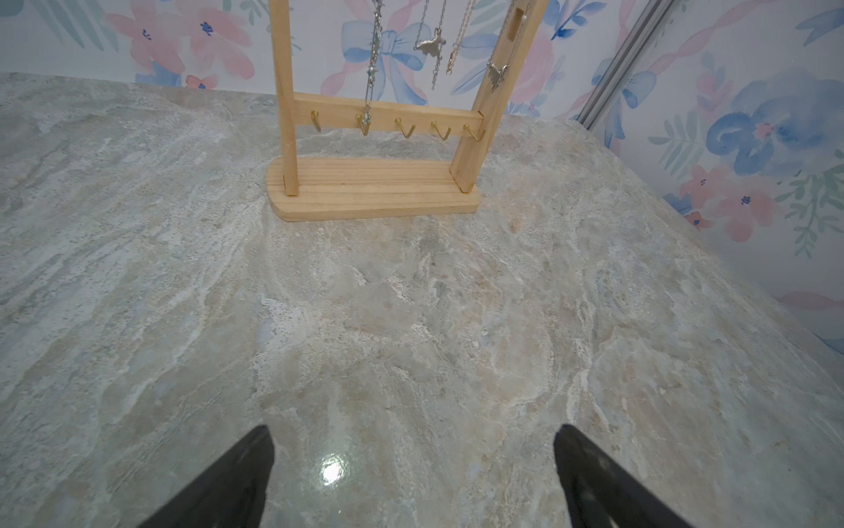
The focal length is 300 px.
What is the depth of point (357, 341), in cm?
24.0
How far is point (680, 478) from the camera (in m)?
0.237
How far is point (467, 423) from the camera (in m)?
0.222
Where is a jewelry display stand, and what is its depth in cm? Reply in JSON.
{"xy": [314, 188], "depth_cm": 31.5}
